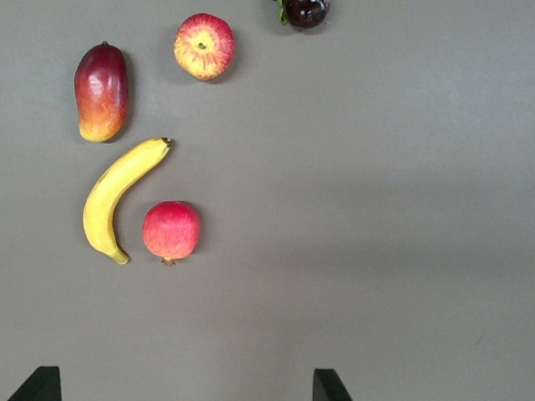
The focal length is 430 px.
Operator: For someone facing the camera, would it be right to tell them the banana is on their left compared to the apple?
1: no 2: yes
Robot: 1: no
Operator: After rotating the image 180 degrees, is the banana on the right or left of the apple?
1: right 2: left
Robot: 1: right
